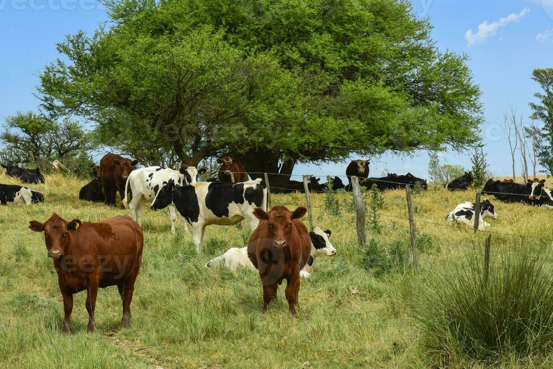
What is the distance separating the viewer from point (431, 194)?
28835 mm

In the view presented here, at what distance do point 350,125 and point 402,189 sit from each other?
12.4 ft

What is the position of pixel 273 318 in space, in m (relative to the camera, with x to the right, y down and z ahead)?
(-0.04, 1.83, 10.07)

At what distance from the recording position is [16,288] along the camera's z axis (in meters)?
13.4

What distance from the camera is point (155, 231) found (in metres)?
19.1

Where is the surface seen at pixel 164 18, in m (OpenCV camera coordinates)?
(-5.40, -8.03, 34.84)

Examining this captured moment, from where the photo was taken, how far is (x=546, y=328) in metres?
7.92

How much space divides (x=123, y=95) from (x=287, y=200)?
7806 millimetres

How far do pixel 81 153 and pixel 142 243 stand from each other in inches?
1738

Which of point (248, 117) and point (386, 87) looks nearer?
point (248, 117)

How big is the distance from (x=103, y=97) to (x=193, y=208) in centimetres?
1377

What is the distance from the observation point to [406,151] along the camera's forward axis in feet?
127

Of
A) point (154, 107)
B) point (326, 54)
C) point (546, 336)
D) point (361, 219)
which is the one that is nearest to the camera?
point (546, 336)

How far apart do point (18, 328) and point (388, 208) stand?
15763mm

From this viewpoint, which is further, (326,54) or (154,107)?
(326,54)

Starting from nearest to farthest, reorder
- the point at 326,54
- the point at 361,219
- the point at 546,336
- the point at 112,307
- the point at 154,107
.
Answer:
the point at 546,336, the point at 112,307, the point at 361,219, the point at 154,107, the point at 326,54

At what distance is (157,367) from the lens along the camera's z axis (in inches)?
341

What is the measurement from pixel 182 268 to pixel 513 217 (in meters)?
12.6

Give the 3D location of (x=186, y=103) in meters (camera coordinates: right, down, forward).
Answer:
(-3.42, -3.08, 27.73)

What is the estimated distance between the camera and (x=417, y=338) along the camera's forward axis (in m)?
8.42

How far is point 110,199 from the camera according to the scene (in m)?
25.5

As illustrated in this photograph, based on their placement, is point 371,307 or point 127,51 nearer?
point 371,307

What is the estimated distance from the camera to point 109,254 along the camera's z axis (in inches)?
408
